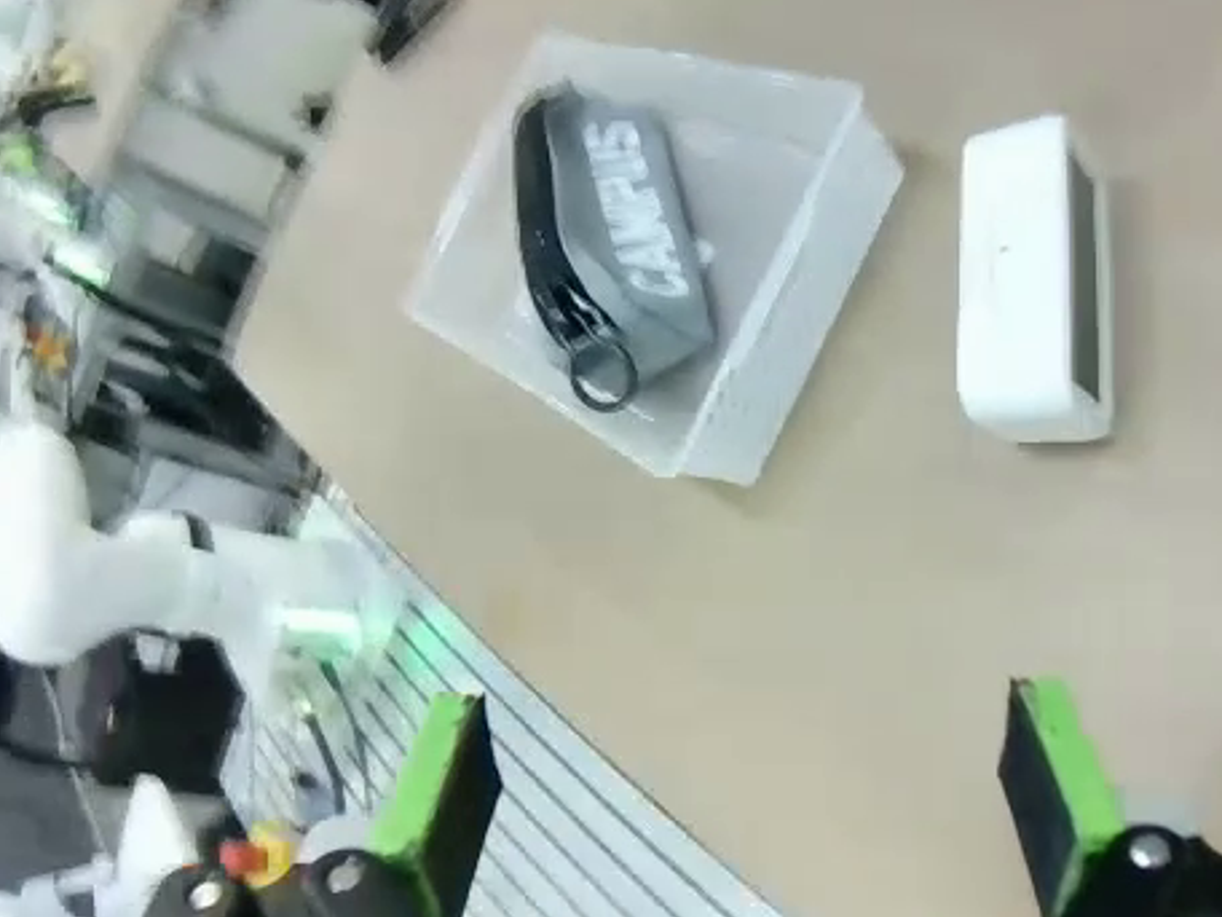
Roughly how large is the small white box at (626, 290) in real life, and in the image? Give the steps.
Actual size ≈ 21.3 cm
Endpoints: (566, 416), (735, 66)
Size in the image = √((735 - 566)² + (416 - 66)²) = 389 px
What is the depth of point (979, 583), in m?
0.427
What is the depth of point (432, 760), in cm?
11.4
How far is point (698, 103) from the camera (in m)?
0.578
